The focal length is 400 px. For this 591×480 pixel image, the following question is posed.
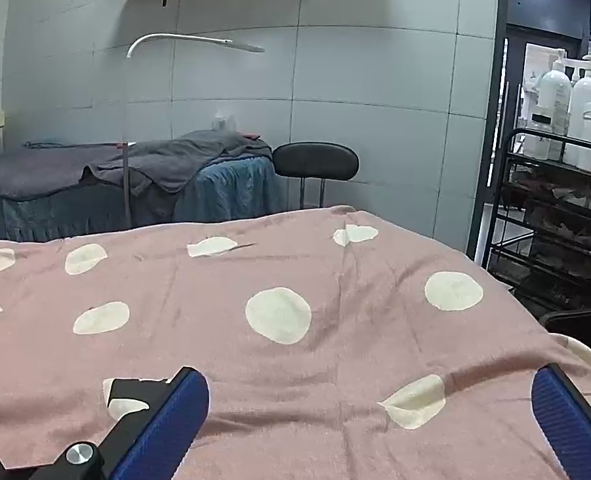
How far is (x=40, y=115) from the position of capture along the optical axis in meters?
2.095

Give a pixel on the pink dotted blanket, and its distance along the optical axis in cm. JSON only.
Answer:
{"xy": [337, 372], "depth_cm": 36.5}

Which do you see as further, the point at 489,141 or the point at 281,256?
the point at 489,141

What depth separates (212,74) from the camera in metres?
1.587

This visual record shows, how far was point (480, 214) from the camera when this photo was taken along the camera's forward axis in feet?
4.436

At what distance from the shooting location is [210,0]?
1486mm

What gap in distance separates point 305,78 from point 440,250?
1.150m

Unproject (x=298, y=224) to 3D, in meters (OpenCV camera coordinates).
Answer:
(0.005, -0.022, 0.587)

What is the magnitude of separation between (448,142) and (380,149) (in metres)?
0.254

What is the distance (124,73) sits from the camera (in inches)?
69.16

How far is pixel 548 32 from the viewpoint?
3249 millimetres

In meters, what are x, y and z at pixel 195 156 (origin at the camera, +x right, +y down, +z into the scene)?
(-0.290, -0.235, 1.106)

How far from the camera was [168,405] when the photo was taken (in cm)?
9.4

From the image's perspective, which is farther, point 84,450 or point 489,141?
point 489,141

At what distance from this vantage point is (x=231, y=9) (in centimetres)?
146.6

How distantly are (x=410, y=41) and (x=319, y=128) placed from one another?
47.2cm

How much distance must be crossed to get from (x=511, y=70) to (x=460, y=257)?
13.329ft

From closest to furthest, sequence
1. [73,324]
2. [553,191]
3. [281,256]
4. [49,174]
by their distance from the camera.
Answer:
1. [73,324]
2. [281,256]
3. [553,191]
4. [49,174]
